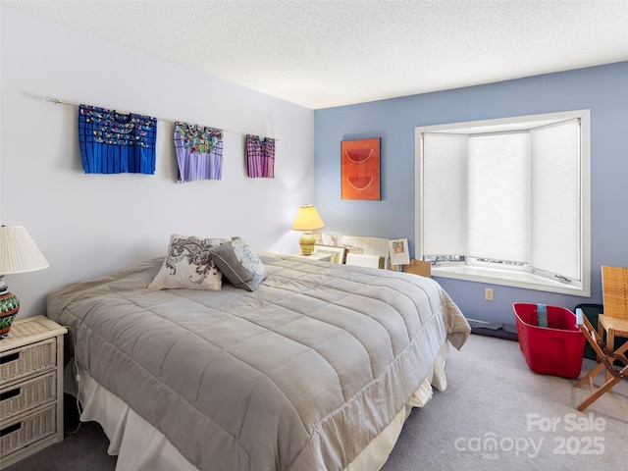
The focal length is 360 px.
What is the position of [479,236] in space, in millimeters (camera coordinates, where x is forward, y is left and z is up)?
(3973, -1828, -16)

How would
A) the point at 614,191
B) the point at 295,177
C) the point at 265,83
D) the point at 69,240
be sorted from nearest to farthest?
the point at 69,240 < the point at 614,191 < the point at 265,83 < the point at 295,177

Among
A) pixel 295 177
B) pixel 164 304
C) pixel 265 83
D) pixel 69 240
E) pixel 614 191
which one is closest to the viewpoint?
pixel 164 304

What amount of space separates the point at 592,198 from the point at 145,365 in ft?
11.7

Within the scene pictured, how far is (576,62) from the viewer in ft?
9.64

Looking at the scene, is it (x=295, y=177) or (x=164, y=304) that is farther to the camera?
(x=295, y=177)

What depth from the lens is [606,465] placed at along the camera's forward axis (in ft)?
5.88

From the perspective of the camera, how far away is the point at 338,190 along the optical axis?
179 inches

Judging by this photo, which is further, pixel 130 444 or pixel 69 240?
pixel 69 240

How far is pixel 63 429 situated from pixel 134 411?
769mm

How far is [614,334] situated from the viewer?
2488mm

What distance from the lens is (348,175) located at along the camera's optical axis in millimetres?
4395

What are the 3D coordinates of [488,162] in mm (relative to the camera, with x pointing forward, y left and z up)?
(3877, -1879, 789)

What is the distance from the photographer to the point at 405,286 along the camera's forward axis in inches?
95.0

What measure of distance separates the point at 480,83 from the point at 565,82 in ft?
2.29

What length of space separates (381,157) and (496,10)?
2082 mm

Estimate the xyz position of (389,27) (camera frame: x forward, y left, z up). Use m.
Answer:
(2.38, -0.50, 1.38)

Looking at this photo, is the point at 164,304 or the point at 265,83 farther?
the point at 265,83

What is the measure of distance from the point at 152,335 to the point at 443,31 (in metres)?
2.57

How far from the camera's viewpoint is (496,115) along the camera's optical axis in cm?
346

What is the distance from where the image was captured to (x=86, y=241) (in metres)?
2.54

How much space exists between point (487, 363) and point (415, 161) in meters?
2.14

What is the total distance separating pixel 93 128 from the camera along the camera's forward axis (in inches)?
97.4
